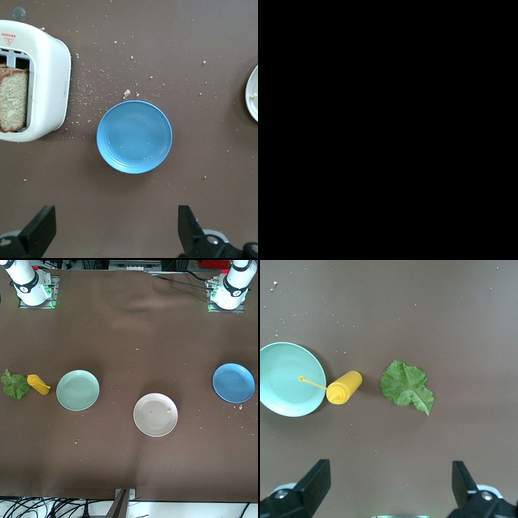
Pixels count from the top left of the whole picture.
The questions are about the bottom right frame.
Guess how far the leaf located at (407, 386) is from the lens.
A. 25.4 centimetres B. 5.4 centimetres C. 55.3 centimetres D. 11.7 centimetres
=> C.
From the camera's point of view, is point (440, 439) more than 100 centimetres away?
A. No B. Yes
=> A.
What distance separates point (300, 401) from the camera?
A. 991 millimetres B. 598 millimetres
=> B.
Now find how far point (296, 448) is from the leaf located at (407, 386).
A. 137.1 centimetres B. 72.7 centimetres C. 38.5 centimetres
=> C.
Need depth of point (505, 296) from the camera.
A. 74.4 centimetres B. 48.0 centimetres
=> B.
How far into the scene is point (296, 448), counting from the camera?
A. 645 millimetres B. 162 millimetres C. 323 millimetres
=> A.
